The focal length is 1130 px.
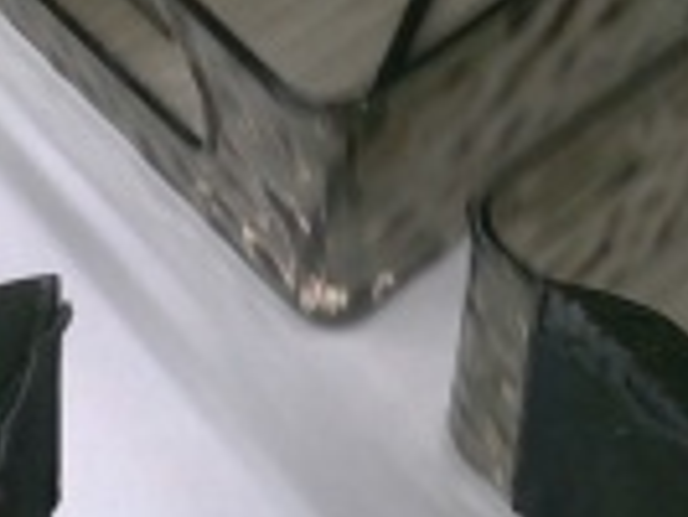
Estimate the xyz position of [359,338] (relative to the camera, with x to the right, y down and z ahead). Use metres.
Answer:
(0.002, 0.017, 0.244)

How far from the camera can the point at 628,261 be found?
0.247 meters

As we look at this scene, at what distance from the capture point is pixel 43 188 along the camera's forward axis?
0.269 meters

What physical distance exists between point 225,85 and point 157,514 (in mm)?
87

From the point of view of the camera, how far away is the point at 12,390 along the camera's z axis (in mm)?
77

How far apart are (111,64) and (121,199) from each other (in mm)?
35

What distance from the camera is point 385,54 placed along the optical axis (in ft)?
0.950

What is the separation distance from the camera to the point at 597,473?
0.087 m

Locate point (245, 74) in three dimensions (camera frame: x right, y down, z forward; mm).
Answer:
(-17, -31, 191)

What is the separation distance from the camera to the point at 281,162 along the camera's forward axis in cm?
20.3

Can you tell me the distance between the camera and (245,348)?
0.244m

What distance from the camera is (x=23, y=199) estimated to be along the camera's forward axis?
267 mm

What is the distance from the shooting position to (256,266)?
0.822 ft

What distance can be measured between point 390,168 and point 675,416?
13.0 cm

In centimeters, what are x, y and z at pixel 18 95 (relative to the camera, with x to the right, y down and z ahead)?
(-8.6, -4.3, 28.5)
